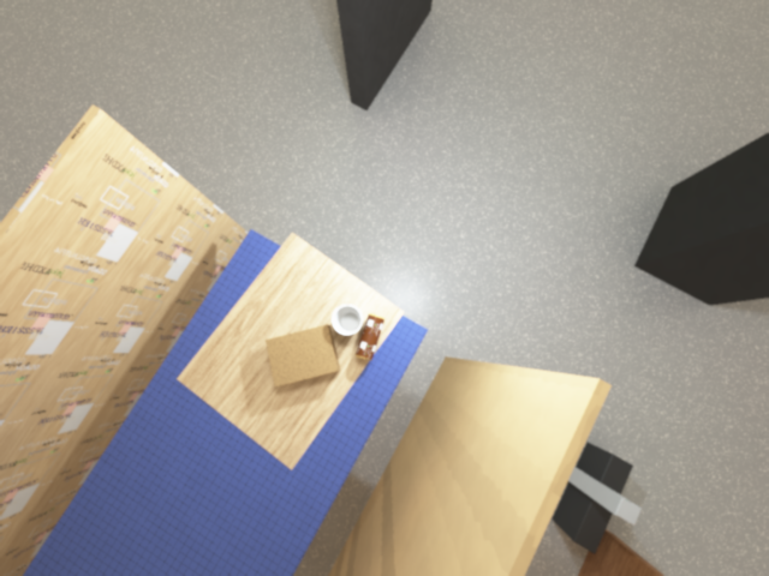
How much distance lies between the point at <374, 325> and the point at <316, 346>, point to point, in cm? 18
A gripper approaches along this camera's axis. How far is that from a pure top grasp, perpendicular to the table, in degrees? 9
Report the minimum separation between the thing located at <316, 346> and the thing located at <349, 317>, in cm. 2
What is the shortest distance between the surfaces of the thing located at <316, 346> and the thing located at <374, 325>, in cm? 6
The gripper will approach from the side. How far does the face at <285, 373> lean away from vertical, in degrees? 90
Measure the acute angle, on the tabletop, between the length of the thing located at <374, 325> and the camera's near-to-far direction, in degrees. 19
